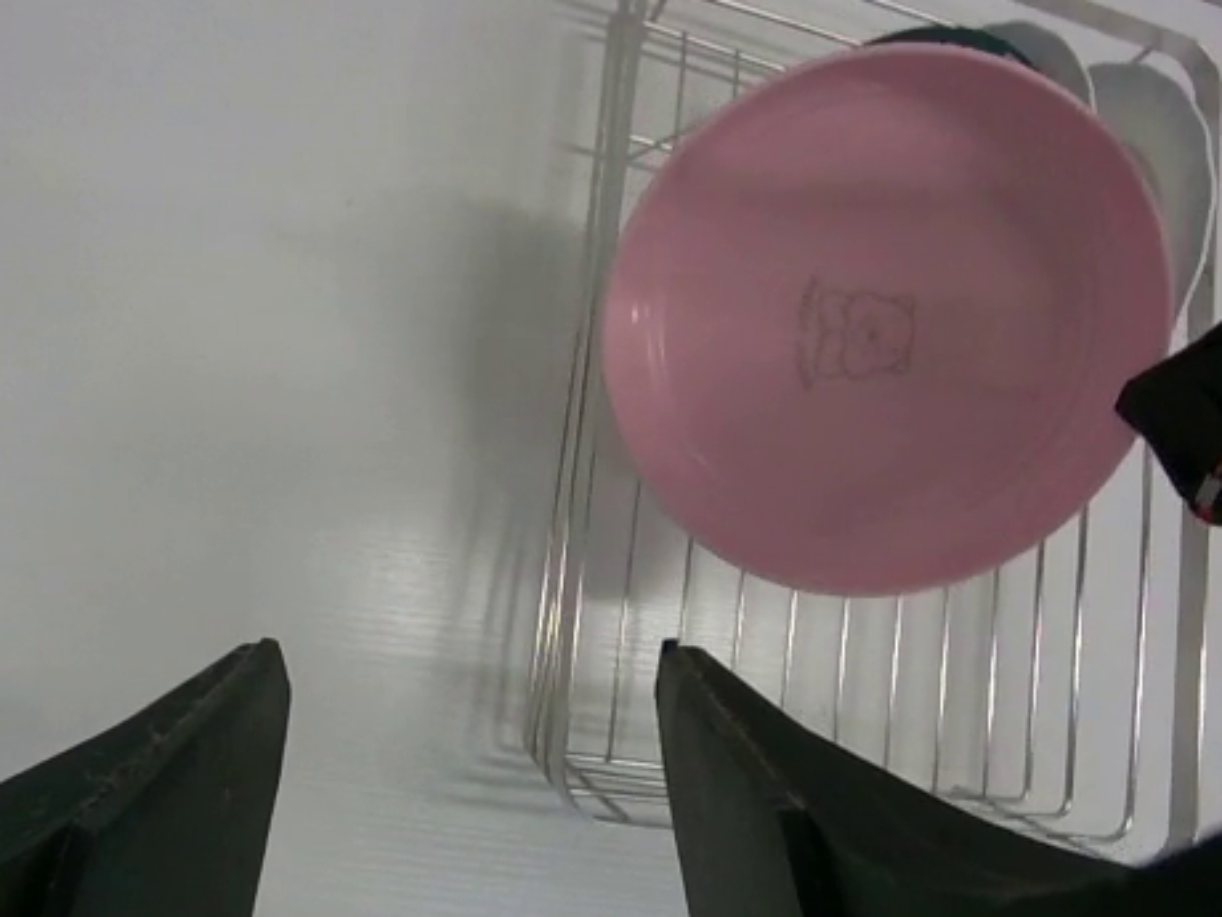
Question: For a two-finger grasp, how wide is the pink plate seen at (891, 296)?
A. 83 mm
B. 297 mm
C. 127 mm
D. 195 mm
Answer: D. 195 mm

Question: Could you estimate how far the white plate seen at (1146, 104) is from the camera?
A. 859 mm
B. 107 mm
C. 214 mm
D. 428 mm
Answer: D. 428 mm

Question: The rack — depth?
A. 1859 mm
B. 568 mm
C. 1028 mm
Answer: B. 568 mm

Question: From the camera, how far is the pink plate seen at (891, 296)?
A. 1797 mm
B. 399 mm
C. 188 mm
D. 846 mm
Answer: B. 399 mm

